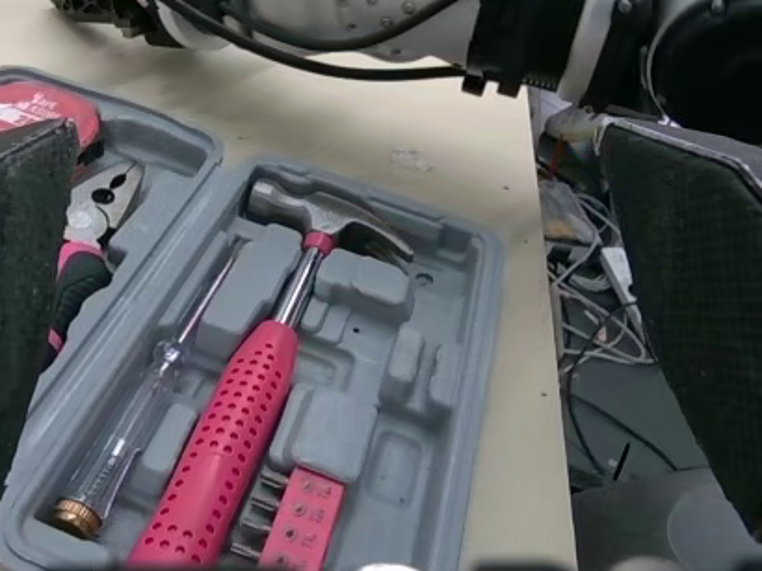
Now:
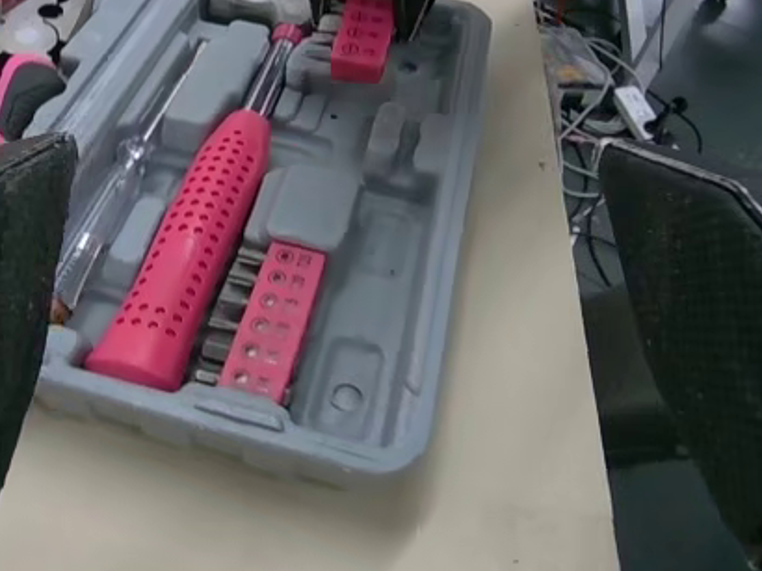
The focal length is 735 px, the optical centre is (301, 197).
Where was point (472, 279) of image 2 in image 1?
[475, 513]
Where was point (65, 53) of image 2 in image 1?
[114, 242]
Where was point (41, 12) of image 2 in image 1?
[95, 196]
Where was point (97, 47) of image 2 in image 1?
[144, 240]
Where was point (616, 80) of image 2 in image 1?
[603, 240]
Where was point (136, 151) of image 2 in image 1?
[172, 353]
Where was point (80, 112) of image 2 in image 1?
[125, 310]
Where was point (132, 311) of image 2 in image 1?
[161, 531]
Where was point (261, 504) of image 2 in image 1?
out of view
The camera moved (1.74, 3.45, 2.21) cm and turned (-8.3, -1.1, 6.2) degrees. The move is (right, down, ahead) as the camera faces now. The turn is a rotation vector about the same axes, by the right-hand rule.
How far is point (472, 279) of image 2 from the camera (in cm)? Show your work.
Same point in image 1: (475, 513)
Lens distortion: small
With the camera's turn undone = (475, 513) rotated by (8.3, 1.1, -6.2) degrees = (508, 375)
Shift in y = 375 - 279 = 96 px
Pixels from centre = 375 - 197 = 178 px
Depth = (focal length · move down - pixels from centre · move ahead) / shift = (735 · 3.45 - 178 · 2.21) / 96 = (2535.75 - 393.38) / 96 = 2142.37 / 96 = 22.3 cm
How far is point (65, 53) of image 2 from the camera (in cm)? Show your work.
Same point in image 1: (114, 242)
Lens distortion: small
With the camera's turn undone = (114, 242) rotated by (8.3, 1.1, -6.2) degrees = (129, 155)
Shift in y = 155 - 53 = 102 px
Pixels from centre = 155 - 197 = -42 px
Depth = (focal length · move down - pixels from centre · move ahead) / shift = (735 · 3.45 - (-42) · 2.21) / 102 = (2535.75 - (-92.82)) / 102 = 2628.57 / 102 = 25.8 cm
